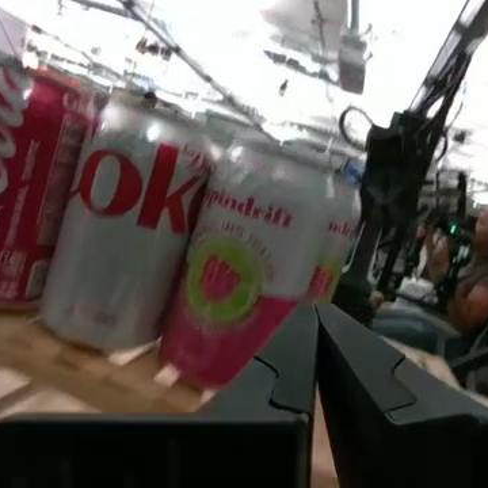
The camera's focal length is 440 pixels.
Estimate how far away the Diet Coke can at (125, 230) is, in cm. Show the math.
Real span ≈ 11.8 cm
Endpoints: (88, 344), (165, 108)
Span in the image = √((165 - 88)² + (344 - 108)²) = 248 px
Distance = focal length · real span / span in the image = 440 · 11.8 / 248 = 20.9 cm
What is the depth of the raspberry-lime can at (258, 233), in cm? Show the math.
Real span ≈ 11.9 cm
Endpoints: (211, 386), (286, 148)
Span in the image = √((286 - 211)² + (386 - 148)²) = 250 px
Distance = focal length · real span / span in the image = 440 · 11.9 / 250 = 20.9 cm
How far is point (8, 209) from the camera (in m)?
0.21
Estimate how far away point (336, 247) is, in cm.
27.9
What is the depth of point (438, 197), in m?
0.55
